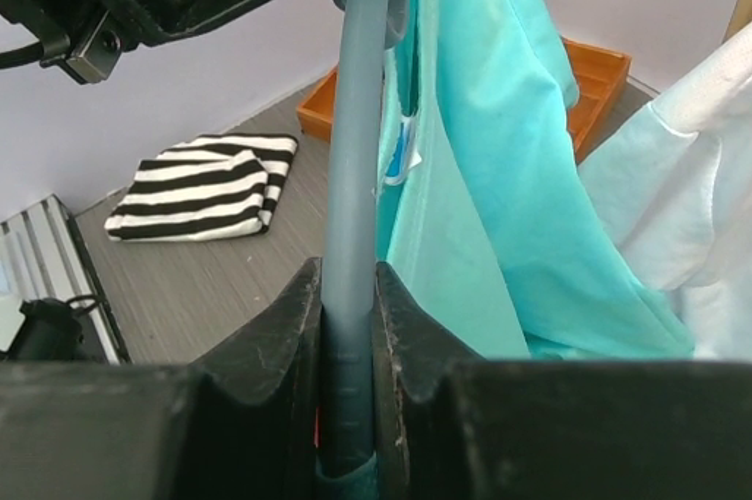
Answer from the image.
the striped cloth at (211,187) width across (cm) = 20.8
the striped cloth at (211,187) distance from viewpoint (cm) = 74.6
